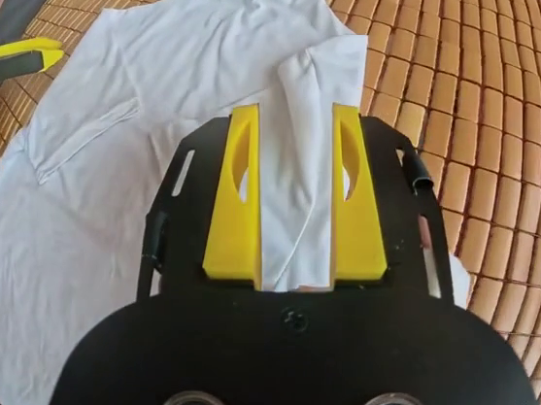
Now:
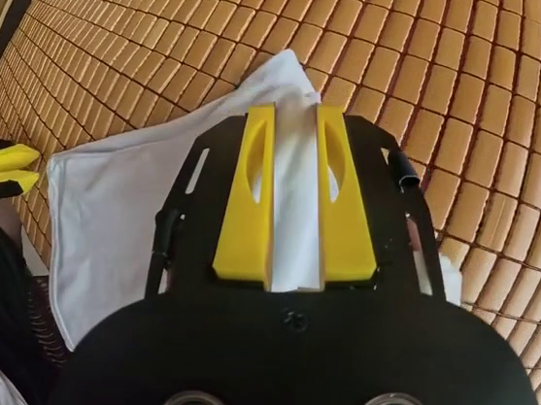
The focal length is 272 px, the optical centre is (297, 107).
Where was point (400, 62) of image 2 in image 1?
hidden
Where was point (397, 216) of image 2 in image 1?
on the gripper
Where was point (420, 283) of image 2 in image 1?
on the gripper
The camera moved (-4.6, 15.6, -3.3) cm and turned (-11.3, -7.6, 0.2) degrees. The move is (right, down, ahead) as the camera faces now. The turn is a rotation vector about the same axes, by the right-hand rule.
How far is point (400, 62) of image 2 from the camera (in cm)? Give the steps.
In image 1: hidden, so can't triangulate
Depth ≈ 18.8 cm
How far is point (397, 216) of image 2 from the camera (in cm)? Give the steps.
In image 1: it moves with the camera, so can't triangulate
Depth ≈ 6.9 cm
